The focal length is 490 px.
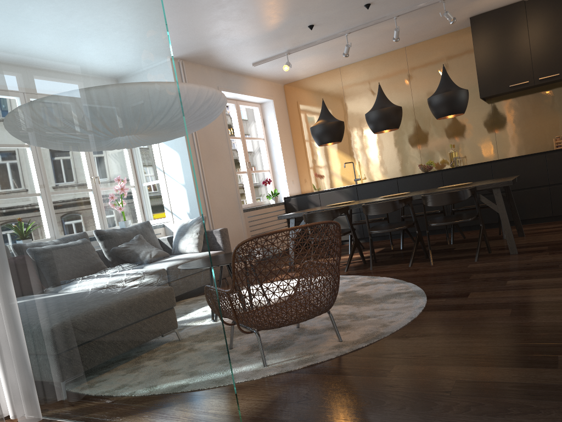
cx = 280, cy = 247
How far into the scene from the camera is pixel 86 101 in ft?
6.20

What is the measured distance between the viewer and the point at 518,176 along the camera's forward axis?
516 cm

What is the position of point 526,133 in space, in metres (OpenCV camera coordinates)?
(3.38, -1.58, 6.70)

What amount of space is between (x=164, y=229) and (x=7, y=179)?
3.13 ft

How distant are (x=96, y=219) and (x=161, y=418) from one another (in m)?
0.86

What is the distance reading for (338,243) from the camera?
8.89 feet

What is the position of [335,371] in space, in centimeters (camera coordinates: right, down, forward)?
(26, 60, 237)

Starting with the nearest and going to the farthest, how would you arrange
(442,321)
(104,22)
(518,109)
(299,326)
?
(104,22) → (442,321) → (299,326) → (518,109)

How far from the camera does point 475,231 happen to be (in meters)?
6.53

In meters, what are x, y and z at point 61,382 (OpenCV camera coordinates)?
(-1.03, 0.64, 2.29)

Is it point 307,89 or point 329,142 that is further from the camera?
point 307,89

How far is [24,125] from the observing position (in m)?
2.10

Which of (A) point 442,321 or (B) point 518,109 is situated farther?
(B) point 518,109

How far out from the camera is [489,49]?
633cm

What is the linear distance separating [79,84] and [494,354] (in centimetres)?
213

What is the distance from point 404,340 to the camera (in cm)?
263

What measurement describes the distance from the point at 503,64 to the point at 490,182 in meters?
2.41

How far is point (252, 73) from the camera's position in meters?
7.28

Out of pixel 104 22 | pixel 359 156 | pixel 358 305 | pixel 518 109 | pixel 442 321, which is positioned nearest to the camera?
pixel 104 22

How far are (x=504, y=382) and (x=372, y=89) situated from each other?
6471 mm

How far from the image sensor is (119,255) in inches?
76.7

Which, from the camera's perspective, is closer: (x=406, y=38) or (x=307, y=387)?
(x=307, y=387)

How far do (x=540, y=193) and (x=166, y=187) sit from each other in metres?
5.73
